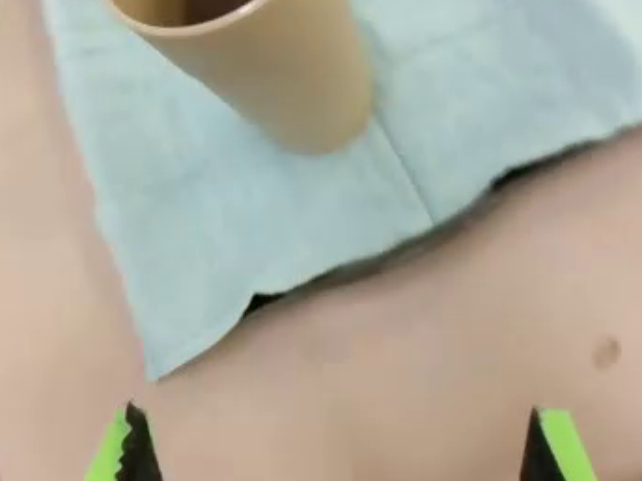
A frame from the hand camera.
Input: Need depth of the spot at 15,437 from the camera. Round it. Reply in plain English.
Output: Estimated at 38cm.
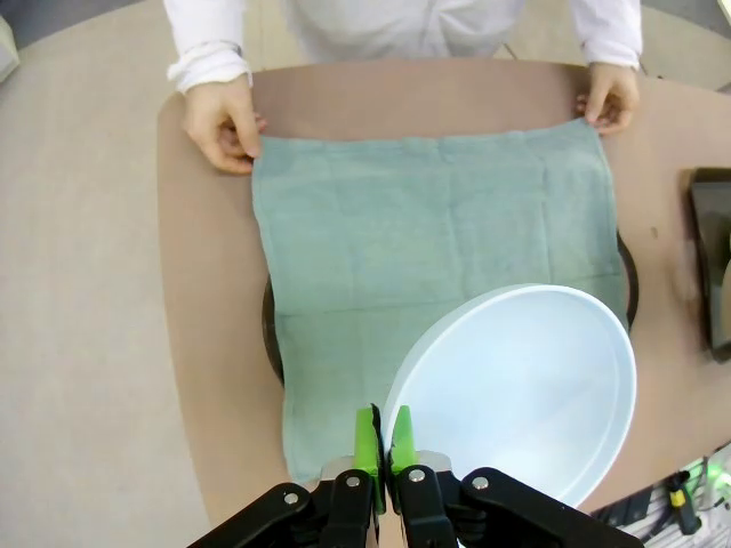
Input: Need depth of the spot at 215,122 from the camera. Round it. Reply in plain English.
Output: Estimated at 36cm.
